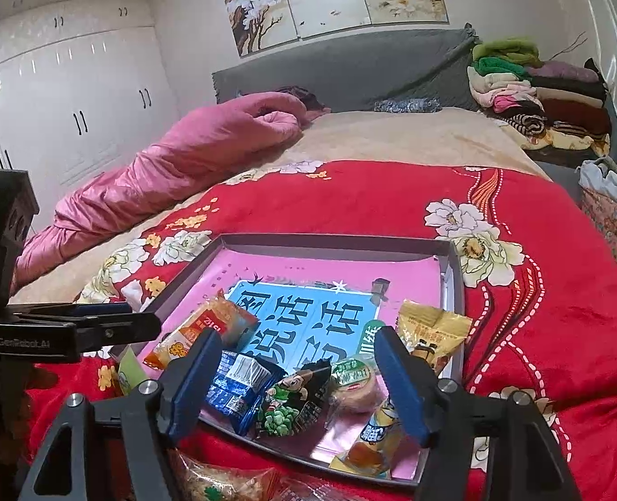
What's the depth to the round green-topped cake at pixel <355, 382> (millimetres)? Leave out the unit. 163
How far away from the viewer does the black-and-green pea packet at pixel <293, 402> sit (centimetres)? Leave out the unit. 15.2
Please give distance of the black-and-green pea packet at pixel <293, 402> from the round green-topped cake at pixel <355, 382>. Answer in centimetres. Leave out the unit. 4.2
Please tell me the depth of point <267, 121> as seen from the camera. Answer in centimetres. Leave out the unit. 109.5
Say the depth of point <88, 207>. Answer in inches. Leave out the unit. 24.3
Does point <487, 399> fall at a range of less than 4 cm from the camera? No
